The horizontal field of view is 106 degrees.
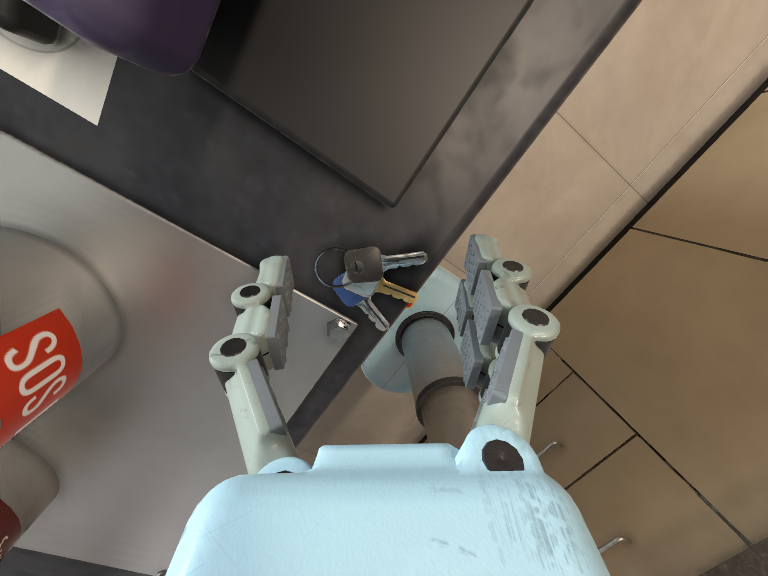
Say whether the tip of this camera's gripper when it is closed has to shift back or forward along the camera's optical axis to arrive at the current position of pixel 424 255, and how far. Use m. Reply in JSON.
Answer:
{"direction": "forward", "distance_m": 0.032}

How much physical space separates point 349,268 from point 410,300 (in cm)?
4.6

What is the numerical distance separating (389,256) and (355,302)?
0.129 feet

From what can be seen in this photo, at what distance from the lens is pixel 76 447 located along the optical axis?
0.221 m

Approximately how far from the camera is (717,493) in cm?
57.9

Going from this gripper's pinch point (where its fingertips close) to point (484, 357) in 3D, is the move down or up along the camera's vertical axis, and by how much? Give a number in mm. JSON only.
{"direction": "down", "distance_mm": 32}

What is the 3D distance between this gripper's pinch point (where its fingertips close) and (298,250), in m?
0.061

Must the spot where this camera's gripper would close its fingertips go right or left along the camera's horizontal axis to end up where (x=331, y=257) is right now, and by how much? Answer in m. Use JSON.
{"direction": "left", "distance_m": 0.030}

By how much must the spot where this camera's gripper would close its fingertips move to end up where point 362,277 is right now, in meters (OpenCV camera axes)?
(-0.010, -0.001, 0.034)

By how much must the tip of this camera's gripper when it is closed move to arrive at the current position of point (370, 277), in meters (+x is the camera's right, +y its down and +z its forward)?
(-0.005, -0.001, 0.035)

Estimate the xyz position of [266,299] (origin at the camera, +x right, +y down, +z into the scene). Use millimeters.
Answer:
(-47, 5, 116)

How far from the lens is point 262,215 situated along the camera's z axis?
0.168 metres

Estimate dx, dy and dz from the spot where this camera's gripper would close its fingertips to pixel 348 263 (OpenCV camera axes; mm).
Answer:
(-18, -10, 30)

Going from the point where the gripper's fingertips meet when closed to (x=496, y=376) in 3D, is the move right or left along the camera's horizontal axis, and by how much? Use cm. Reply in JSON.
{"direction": "right", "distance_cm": 3.2}

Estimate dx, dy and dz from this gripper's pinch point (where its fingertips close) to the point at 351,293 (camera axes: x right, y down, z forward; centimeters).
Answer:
(-1.8, 0.9, 4.3)

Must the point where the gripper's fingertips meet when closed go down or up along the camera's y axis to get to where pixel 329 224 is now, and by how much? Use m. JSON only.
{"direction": "up", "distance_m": 0.032}

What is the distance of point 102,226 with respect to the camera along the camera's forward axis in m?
0.160

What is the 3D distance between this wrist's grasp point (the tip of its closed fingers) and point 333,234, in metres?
0.048

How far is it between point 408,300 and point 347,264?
4.7 centimetres

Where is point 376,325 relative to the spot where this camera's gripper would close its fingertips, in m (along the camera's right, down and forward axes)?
(-0.002, 0.031, 0.054)
